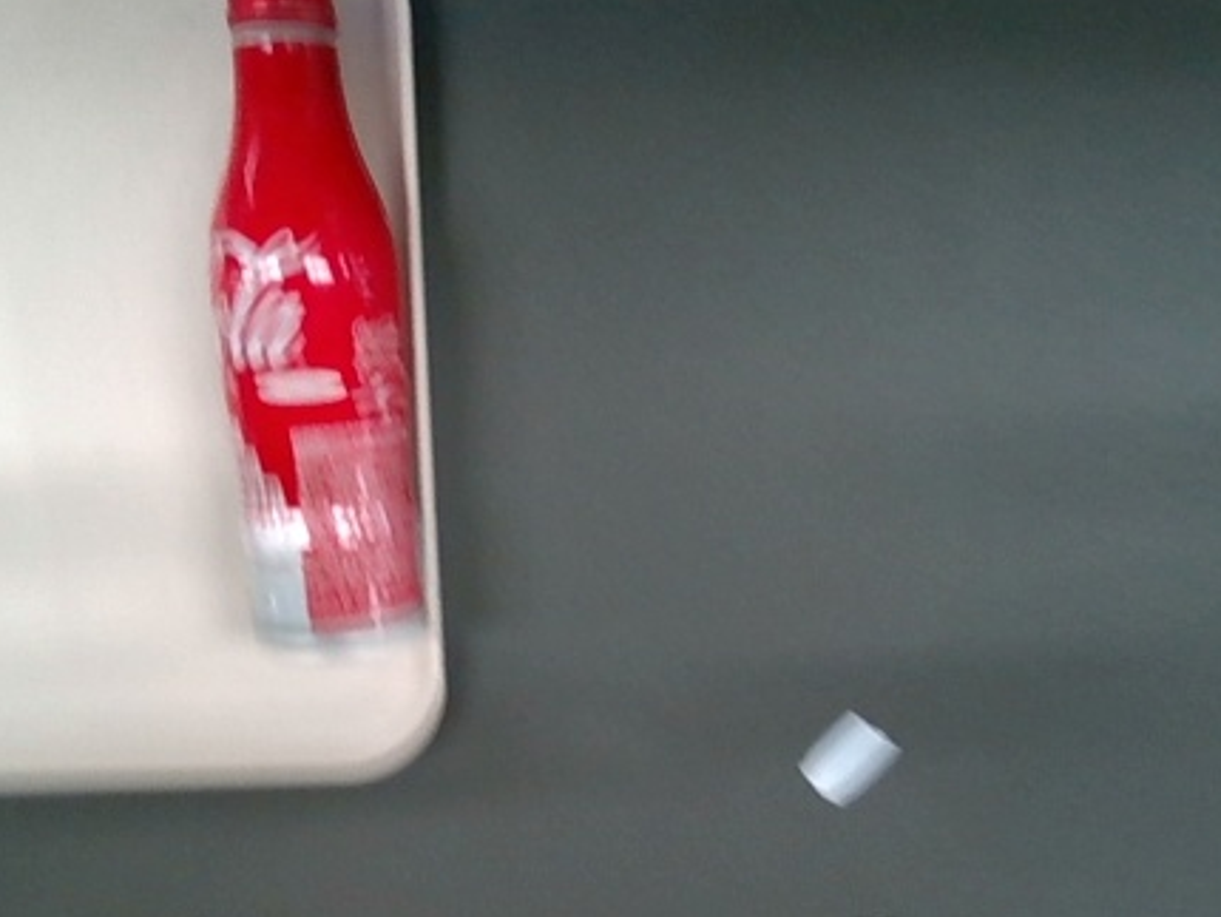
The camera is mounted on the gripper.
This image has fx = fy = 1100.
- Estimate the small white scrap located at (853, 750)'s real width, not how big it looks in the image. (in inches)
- 1.2 in
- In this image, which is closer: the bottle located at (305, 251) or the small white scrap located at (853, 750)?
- the bottle
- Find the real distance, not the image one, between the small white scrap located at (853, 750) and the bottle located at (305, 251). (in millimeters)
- 243 mm
